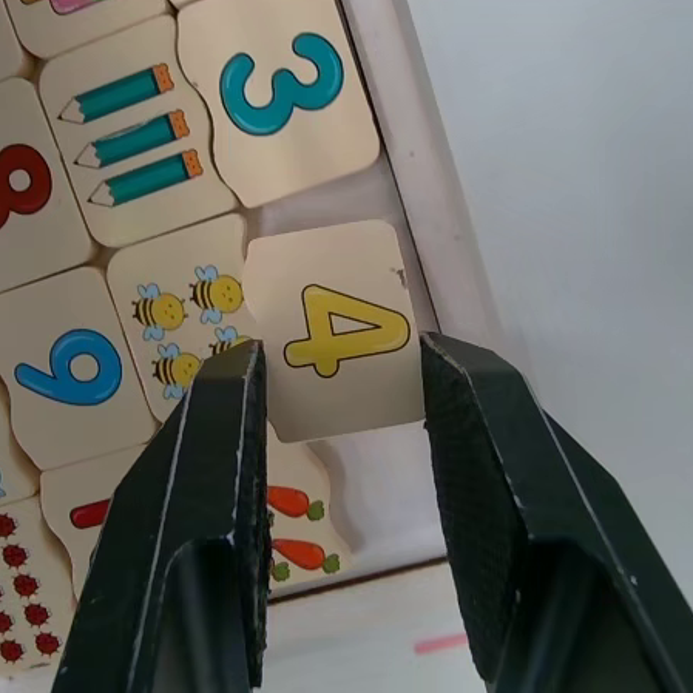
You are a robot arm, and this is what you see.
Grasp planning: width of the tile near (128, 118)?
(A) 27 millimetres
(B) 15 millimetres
(A)
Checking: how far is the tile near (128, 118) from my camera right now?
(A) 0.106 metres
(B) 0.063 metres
(A)
